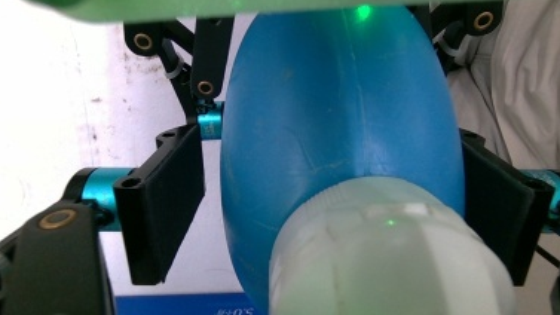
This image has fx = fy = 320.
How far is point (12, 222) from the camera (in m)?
0.283
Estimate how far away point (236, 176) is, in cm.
7.7
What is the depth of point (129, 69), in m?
0.269
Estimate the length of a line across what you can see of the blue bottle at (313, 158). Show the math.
Real size ~ 5.9 cm
Edge pixels: (222, 166), (459, 146)
Apparent size = sqrt((459 - 222)**2 + (166 - 146)**2) = 238 px
